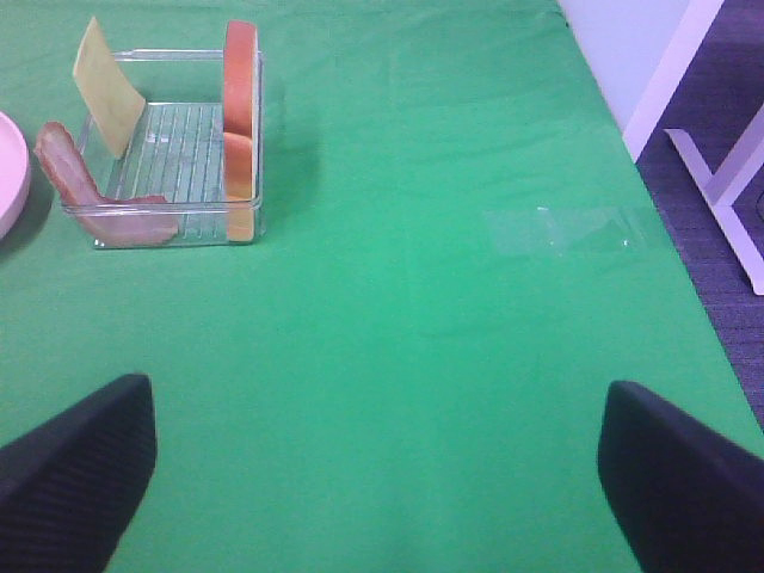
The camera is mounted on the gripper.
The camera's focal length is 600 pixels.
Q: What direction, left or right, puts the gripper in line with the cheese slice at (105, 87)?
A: left
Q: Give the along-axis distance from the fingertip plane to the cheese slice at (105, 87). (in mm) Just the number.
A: 391
